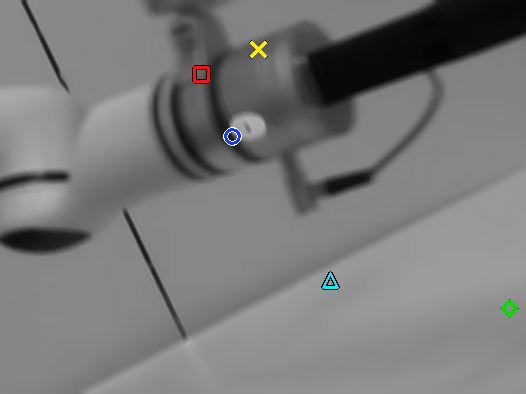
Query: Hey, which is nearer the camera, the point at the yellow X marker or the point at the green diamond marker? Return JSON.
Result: {"value": "point at the yellow X marker"}
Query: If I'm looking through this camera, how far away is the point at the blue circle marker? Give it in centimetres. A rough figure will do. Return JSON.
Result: {"value_cm": 48}
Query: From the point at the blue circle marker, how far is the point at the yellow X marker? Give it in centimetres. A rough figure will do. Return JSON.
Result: {"value_cm": 4}
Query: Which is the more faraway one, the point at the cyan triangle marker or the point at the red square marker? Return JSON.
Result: {"value": "point at the cyan triangle marker"}
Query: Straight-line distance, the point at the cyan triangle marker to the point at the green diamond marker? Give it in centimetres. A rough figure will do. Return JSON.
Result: {"value_cm": 22}
